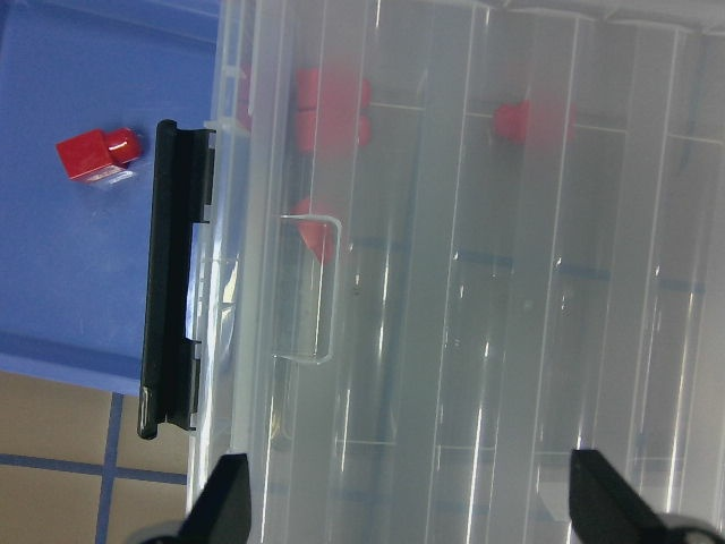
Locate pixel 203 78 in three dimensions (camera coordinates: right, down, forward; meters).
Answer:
(-0.141, -0.165, 0.450)

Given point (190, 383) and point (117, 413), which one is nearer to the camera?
point (190, 383)

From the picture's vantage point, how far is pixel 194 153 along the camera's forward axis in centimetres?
29.2

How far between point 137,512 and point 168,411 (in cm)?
24.4

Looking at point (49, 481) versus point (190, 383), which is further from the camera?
point (49, 481)

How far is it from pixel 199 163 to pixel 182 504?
341mm

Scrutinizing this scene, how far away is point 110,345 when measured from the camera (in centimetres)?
46.0

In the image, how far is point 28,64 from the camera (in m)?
0.44

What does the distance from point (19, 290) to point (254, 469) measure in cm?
28.2

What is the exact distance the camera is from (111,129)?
45.0 centimetres

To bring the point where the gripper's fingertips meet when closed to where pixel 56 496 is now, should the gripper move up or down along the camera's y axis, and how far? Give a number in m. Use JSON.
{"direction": "down", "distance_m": 0.145}

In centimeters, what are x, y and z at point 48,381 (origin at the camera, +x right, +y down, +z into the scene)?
(-28.1, 9.7, 46.0)

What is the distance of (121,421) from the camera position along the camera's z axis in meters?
0.47

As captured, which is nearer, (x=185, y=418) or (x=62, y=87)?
(x=185, y=418)

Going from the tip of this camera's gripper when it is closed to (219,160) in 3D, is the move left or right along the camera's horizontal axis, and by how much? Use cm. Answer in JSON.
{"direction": "left", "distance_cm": 9.5}

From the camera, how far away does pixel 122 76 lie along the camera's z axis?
1.466 feet

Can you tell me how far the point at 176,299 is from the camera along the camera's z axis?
0.963 feet

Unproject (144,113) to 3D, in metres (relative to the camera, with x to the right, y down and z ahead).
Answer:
(-0.192, -0.135, 0.450)

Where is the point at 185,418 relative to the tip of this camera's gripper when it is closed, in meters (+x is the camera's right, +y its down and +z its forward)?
(-0.116, 0.026, 0.140)

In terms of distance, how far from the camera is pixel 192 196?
0.29 meters

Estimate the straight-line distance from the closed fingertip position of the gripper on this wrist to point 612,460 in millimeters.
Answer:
230

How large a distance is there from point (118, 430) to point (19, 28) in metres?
0.35

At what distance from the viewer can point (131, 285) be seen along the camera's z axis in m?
0.46

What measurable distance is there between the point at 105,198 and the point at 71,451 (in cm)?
22.8

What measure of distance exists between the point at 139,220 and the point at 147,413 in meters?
0.22
